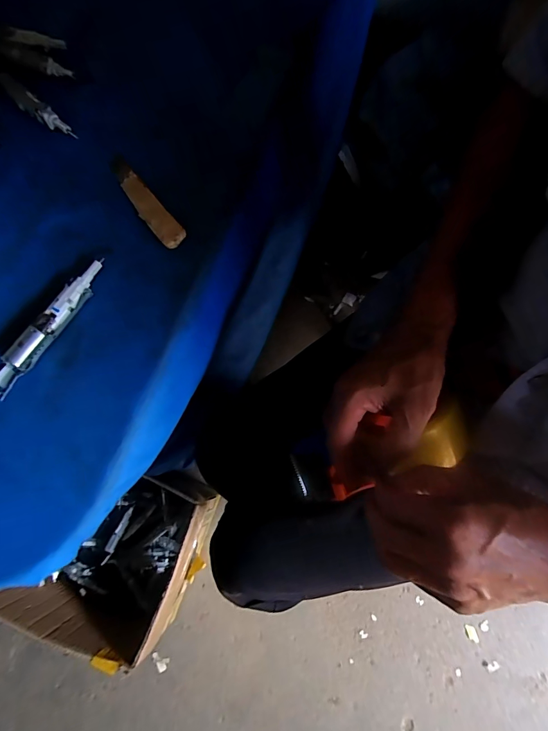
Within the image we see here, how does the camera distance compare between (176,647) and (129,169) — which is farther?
(176,647)

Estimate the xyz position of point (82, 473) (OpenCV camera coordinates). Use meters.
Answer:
(-0.146, 0.082, 0.283)

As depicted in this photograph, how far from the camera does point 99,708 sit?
0.777 meters

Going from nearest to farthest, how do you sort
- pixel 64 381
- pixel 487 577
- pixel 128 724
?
1. pixel 487 577
2. pixel 64 381
3. pixel 128 724

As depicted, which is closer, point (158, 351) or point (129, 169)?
point (158, 351)

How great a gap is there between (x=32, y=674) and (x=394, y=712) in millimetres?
766

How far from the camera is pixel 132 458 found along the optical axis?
0.977 ft

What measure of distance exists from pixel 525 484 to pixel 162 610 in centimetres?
61.7

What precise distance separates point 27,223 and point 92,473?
0.242m

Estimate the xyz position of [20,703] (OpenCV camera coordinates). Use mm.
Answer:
(-527, 706, 787)

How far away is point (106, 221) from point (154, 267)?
68 millimetres

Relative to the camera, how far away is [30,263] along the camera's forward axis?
0.333 m

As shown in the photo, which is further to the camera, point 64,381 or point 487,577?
point 64,381

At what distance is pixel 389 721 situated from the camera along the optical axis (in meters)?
0.736

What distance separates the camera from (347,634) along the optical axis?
784 millimetres

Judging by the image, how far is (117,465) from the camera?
0.286 m

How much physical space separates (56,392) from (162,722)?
853 mm

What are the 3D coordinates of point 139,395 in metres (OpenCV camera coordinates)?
(-0.108, 0.024, 0.295)

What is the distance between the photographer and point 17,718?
0.779m

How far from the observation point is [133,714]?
772 mm

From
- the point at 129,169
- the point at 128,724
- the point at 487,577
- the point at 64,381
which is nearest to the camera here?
the point at 487,577

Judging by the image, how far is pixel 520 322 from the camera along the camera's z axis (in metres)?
0.279

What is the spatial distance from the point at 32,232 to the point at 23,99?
14.5 centimetres
